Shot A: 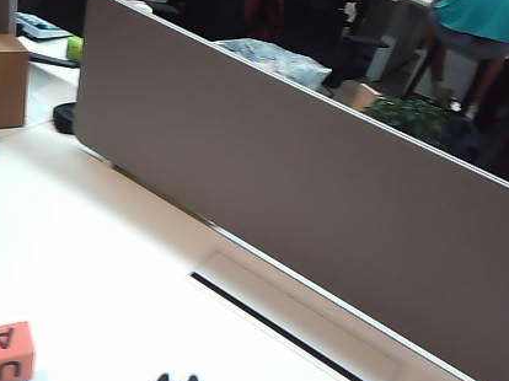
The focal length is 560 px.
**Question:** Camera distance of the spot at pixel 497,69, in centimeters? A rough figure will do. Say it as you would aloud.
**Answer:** three hundred eighteen centimetres

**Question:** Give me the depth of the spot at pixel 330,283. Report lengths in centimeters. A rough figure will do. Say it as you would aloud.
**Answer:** ninety-eight centimetres

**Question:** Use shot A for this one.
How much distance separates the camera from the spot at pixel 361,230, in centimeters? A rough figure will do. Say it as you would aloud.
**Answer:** ninety centimetres

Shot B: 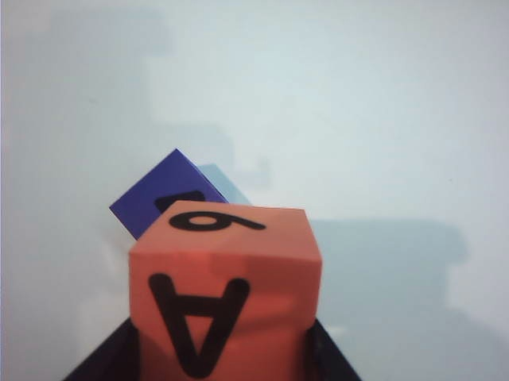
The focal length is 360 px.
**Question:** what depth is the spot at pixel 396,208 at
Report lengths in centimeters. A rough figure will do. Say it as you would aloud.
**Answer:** twenty-four centimetres

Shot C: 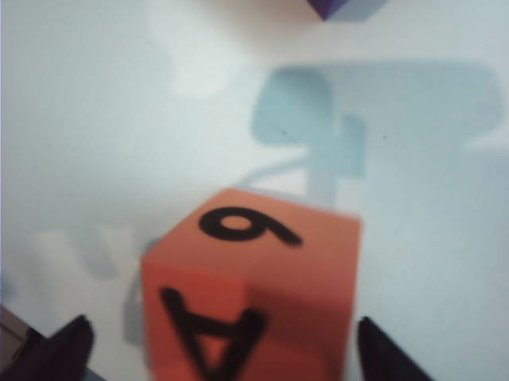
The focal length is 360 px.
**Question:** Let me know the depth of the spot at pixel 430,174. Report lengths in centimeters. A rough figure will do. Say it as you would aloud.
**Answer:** thirteen centimetres

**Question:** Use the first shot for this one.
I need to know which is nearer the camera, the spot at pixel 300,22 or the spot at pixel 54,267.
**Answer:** the spot at pixel 54,267

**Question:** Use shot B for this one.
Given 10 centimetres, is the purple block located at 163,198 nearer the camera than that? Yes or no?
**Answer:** no

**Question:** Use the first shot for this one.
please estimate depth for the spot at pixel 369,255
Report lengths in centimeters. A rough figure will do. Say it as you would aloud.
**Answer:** ninety-two centimetres

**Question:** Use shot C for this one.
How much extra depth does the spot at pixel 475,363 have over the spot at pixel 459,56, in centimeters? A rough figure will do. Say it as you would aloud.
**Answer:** three centimetres

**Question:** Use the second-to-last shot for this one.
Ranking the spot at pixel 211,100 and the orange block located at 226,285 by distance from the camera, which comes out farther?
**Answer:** the spot at pixel 211,100

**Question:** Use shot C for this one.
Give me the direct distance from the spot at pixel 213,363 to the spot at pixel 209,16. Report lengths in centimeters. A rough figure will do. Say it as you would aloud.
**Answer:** eleven centimetres

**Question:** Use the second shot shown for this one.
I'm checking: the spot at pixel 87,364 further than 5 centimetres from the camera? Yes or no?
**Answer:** yes

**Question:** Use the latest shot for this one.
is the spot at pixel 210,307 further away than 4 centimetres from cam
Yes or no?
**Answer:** yes

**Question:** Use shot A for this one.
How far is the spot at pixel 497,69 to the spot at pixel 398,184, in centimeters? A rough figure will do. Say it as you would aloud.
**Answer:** two hundred sixty-nine centimetres

